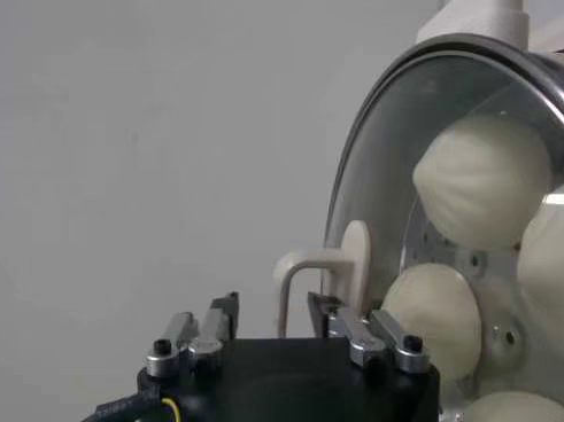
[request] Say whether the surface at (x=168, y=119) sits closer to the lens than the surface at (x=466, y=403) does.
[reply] no
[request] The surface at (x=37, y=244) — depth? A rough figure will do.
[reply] 51 cm
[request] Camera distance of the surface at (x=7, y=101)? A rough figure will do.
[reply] 50 cm
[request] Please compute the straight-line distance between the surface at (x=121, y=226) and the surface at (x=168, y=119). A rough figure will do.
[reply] 17 cm
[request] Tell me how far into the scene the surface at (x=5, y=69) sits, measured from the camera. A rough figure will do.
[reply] 50 cm
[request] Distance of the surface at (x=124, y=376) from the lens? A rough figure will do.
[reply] 53 cm
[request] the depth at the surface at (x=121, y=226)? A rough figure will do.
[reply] 53 cm
